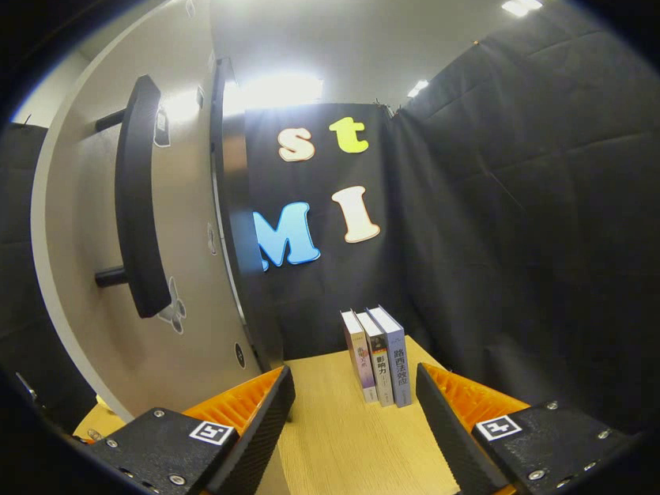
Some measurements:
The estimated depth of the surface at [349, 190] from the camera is 123.9 centimeters.
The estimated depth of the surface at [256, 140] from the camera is 120.9 centimeters.
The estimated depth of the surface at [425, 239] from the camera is 109.0 centimeters.
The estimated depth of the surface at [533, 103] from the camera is 44.0 centimeters.
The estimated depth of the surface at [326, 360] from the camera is 68.0 centimeters.
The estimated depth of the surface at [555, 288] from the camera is 49.5 centimeters.
